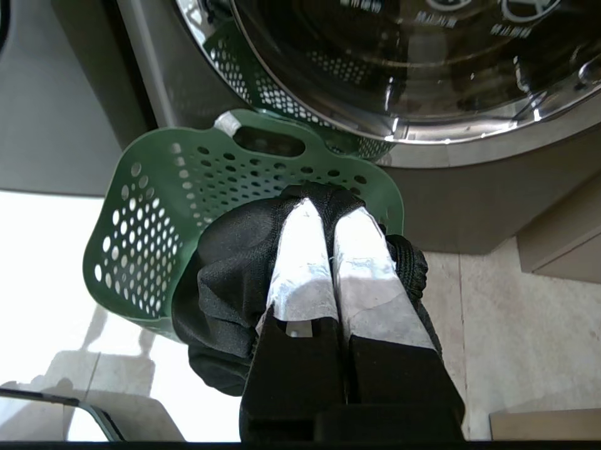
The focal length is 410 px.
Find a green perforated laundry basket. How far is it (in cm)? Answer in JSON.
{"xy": [186, 175], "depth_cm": 64.3}
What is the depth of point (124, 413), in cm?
67.2
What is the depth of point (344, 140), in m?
0.532
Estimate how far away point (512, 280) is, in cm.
82.8
